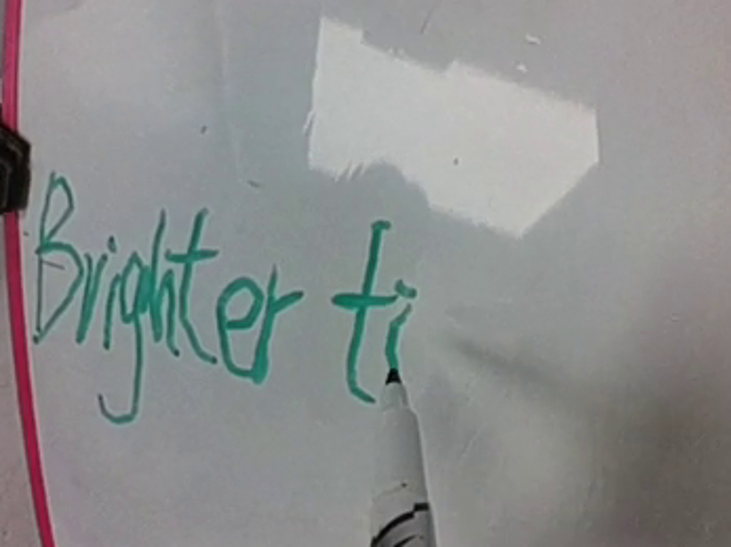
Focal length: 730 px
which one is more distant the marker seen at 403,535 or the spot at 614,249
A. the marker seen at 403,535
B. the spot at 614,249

B.

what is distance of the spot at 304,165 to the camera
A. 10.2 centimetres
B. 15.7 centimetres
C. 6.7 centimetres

B.

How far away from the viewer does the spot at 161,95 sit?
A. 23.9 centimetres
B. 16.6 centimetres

B.

